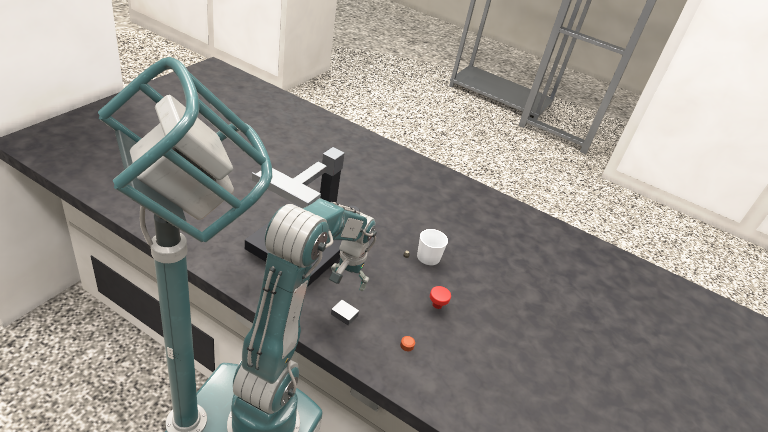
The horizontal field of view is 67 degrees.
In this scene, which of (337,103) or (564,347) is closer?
(564,347)

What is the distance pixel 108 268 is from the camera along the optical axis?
2.275 meters

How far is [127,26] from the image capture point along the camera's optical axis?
15.397 feet

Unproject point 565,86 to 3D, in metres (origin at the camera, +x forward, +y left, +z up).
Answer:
(5.175, -1.626, 1.160)

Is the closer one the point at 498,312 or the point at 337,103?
the point at 498,312

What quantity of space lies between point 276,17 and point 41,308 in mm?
2388

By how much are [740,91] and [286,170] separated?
9.138 ft

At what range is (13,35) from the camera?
6.183 feet

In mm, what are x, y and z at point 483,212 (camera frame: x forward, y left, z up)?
(2092, -360, 13)

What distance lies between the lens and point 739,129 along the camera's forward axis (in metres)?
3.450

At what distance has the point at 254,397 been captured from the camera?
1.187 metres

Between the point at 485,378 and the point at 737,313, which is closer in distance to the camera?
the point at 485,378

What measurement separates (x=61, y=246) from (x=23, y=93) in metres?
0.721

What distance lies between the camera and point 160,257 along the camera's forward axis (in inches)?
37.57

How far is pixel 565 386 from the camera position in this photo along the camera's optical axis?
1550 millimetres

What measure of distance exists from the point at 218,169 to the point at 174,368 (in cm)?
50.2

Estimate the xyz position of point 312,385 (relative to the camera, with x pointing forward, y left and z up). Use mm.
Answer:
(1887, 233, -553)

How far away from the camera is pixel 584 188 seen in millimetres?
3918

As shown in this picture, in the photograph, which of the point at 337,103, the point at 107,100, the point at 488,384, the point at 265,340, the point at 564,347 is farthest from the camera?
the point at 337,103

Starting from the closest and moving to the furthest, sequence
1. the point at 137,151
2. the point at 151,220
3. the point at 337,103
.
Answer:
the point at 137,151 < the point at 151,220 < the point at 337,103

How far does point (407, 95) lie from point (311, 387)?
308.1cm

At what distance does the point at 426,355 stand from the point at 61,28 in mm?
1675

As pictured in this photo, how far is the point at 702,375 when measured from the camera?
1658mm
